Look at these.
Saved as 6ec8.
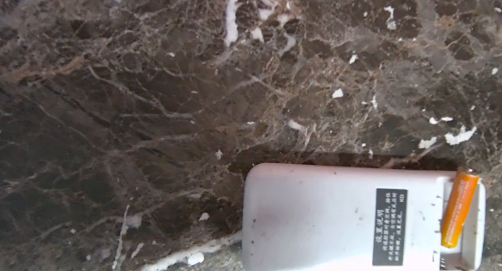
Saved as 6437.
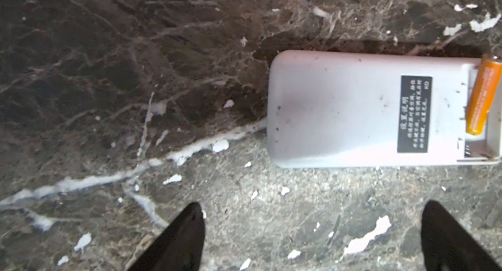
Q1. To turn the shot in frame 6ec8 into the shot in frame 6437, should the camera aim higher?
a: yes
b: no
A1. b

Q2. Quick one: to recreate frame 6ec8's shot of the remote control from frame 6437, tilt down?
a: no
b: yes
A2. a

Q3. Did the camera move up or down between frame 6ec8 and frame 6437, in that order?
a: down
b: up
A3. a

